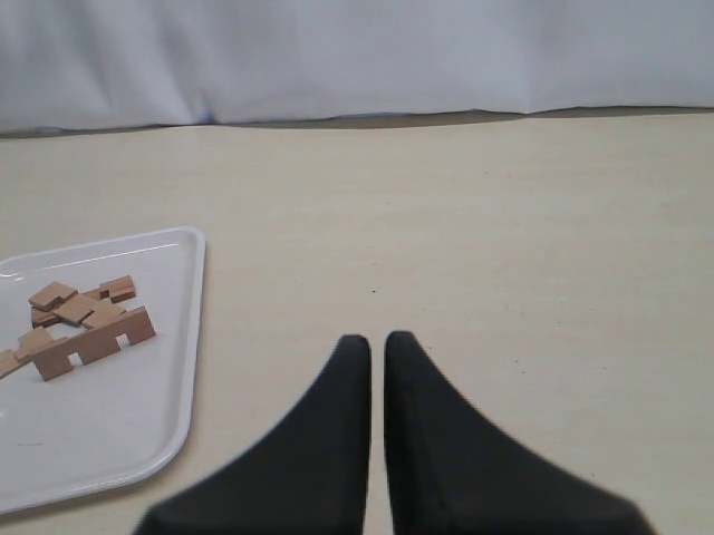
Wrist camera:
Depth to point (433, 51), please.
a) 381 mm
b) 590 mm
b
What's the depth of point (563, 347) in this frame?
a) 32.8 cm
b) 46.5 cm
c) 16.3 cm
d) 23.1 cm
a
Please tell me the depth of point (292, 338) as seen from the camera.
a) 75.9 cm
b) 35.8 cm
b
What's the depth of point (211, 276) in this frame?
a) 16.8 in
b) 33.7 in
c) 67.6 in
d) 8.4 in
a
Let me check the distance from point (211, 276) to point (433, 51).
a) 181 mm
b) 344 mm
b
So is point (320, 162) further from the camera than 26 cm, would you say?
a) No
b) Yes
b
